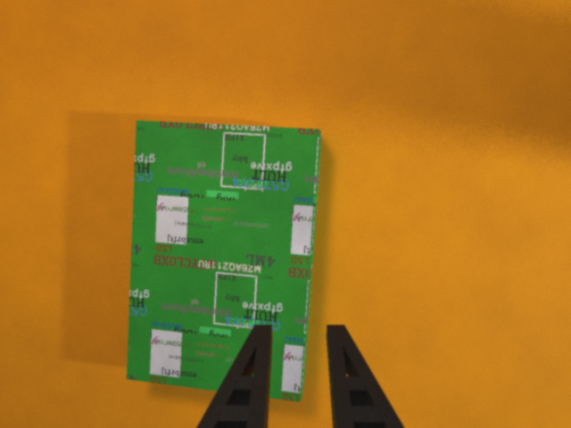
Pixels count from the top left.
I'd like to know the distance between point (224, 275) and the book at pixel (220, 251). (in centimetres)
1.7
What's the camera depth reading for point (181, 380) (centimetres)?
29.6
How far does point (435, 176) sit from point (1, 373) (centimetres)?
39.0
